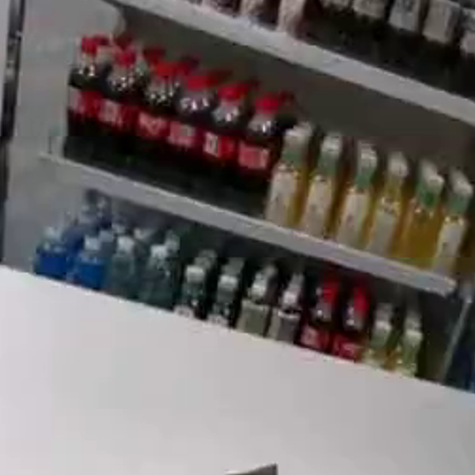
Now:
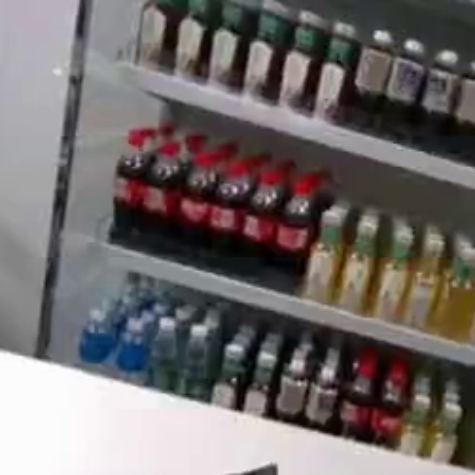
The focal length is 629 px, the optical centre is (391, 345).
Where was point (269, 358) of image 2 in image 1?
[230, 281]
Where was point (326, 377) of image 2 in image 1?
[288, 301]
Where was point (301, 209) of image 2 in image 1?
[263, 127]
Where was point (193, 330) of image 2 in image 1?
[153, 250]
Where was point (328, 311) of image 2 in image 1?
[290, 235]
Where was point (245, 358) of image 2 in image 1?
[205, 281]
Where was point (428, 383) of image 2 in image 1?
[389, 309]
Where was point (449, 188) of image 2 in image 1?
[416, 113]
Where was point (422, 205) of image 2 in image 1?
[388, 128]
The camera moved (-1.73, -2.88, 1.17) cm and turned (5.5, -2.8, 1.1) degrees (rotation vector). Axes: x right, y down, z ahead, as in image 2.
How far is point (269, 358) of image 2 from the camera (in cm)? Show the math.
In image 1: (230, 281)
Lens distortion: small
Without the rotation = (230, 281) rotated by (-5.5, 2.8, -1.1) degrees = (262, 345)
Disparity in y = 345 - 358 = -13 px
Pixels from centre = 345 - 345 = 0 px
Depth = (focal length * move down - pixels from centre * move ahead) / disparity = (629 * (-2.88) - 0 * 1.17) / (-13) = (-1811.52 - 0) / (-13) = -1811.52 / (-13) = 139.3 cm
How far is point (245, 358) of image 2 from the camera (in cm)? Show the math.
In image 1: (205, 281)
Lens distortion: small
Without the rotation = (205, 281) rotated by (-5.5, 2.8, -1.1) degrees = (238, 345)
Disparity in y = 345 - 358 = -13 px
Pixels from centre = 345 - 345 = 0 px
Depth = (focal length * move down - pixels from centre * move ahead) / disparity = (629 * (-2.88) - 0 * 1.17) / (-13) = (-1811.52 - 0) / (-13) = -1811.52 / (-13) = 139.3 cm
